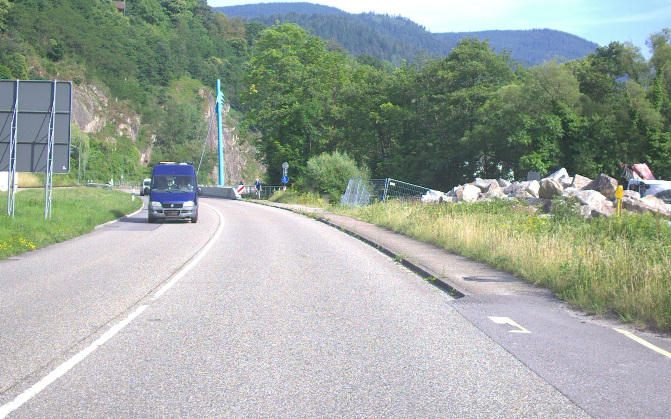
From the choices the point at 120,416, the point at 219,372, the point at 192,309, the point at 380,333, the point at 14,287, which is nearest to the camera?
the point at 120,416

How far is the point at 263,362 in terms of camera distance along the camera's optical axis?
10.7m

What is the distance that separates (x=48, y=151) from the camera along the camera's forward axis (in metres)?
39.5

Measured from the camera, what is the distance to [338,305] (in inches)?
621

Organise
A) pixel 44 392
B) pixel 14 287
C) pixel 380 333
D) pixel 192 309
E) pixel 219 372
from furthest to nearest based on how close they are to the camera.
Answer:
pixel 14 287
pixel 192 309
pixel 380 333
pixel 219 372
pixel 44 392

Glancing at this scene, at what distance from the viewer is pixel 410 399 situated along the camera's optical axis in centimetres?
885

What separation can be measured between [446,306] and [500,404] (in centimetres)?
696

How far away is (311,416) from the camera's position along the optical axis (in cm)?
806

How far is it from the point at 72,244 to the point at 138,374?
70.9 ft

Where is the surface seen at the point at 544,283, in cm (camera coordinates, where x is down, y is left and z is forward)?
(117, -317, 1793)

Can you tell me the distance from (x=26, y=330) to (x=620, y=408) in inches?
276

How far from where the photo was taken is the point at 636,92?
69.8m

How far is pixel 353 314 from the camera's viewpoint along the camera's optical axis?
48.4 ft

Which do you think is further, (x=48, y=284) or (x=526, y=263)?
(x=526, y=263)

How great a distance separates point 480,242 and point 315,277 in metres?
5.95

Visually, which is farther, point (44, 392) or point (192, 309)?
point (192, 309)

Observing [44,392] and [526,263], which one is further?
[526,263]

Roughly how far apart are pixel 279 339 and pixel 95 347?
1881mm

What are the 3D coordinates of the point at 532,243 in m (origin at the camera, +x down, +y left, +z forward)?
(0.65, -3.40, 20.44)

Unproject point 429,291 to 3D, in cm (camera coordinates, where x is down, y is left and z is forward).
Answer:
(128, -144, 1788)

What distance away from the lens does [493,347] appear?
11667 millimetres

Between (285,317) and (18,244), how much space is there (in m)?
14.3

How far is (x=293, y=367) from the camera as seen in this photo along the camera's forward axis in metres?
10.3
